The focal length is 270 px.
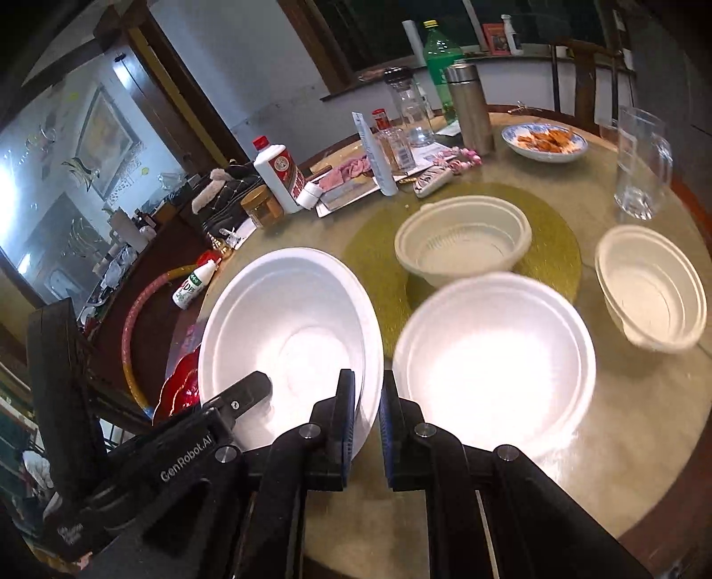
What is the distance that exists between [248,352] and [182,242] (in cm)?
137.3

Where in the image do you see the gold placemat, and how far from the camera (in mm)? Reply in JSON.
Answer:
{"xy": [552, 254], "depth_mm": 270}

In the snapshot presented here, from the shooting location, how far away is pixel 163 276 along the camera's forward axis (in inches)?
40.55

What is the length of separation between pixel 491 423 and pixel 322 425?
0.16 m

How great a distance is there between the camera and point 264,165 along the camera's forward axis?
470 mm

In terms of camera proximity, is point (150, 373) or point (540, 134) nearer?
point (540, 134)

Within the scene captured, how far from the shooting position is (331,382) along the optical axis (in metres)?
0.16

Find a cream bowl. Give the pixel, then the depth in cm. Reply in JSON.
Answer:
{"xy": [463, 241], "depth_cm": 32.0}

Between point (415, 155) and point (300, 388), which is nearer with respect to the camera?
point (300, 388)

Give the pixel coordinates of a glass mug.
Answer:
(641, 165)

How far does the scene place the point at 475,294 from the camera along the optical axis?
21.8 centimetres

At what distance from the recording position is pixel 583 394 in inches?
5.09

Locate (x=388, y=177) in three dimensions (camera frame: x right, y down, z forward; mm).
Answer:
(42, -221, 431)

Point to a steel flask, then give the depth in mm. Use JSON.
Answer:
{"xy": [470, 107], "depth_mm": 379}

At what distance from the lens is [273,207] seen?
540 millimetres

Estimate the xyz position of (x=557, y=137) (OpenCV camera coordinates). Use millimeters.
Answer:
(387, -339, 366)

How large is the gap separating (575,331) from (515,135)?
489 millimetres

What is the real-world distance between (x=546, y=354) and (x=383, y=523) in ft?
0.69

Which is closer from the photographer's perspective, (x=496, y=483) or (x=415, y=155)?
(x=496, y=483)

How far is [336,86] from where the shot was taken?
4.012ft

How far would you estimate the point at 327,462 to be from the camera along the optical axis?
6.9 centimetres
